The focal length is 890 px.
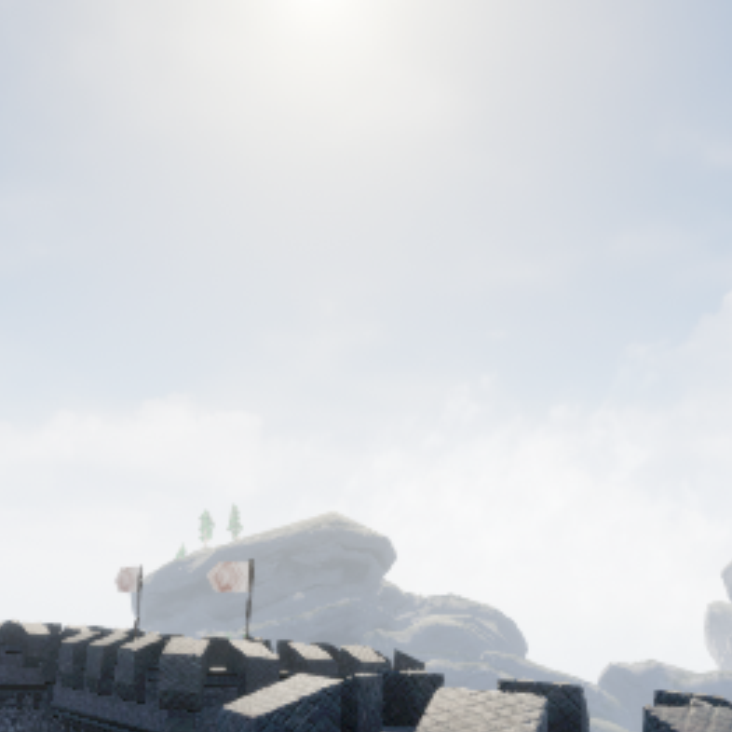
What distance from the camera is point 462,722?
34.0ft

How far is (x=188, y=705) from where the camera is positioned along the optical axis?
87.7ft

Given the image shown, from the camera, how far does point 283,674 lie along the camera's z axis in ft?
97.5

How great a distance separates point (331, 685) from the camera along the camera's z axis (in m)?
11.2

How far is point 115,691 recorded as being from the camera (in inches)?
1178

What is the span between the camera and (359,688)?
43.5 feet

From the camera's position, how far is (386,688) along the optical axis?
15563mm

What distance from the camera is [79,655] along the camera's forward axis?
32103mm
